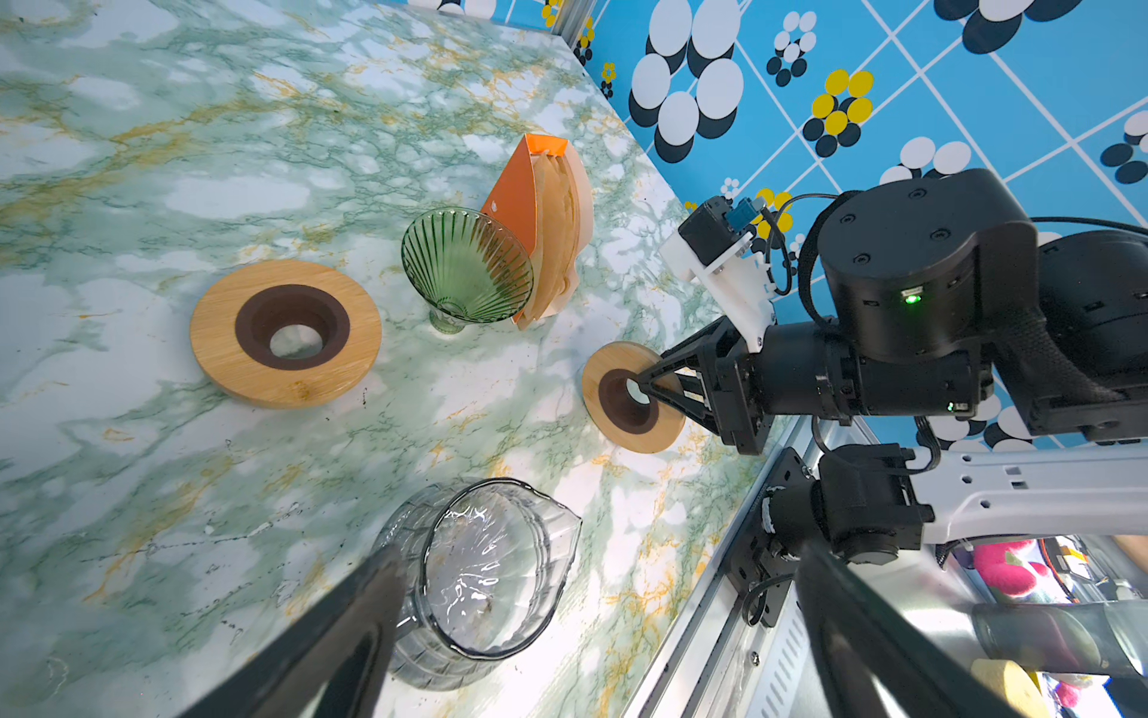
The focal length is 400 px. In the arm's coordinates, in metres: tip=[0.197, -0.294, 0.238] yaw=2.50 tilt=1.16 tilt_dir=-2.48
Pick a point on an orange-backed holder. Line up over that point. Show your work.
Orange-backed holder: at (540, 200)
Going straight down, the gripper lands at: (406, 612)
Offset right in the image ≈ 0.017 m
Offset up in the image ≈ 0.263 m
Image right, in the arm's axes = (cos(yaw), sin(yaw)) = (cos(2.50), sin(2.50)) = (-0.801, 0.598)
Image up, in the arm's axes = (-sin(yaw), cos(yaw)) = (-0.598, -0.801)
Move = offset right × image right + offset up × image up = 0.017 × (-0.801, 0.598) + 0.263 × (-0.598, -0.801) = (-0.171, -0.200) m
Target = tip + move = (0.197, -0.294) + (-0.171, -0.200) = (0.026, -0.494) m
Length of the move = √((-0.171)² + (-0.200)²) = 0.263 m
Lined up already (within 0.02 m)? 0.263 ≥ 0.02, so no
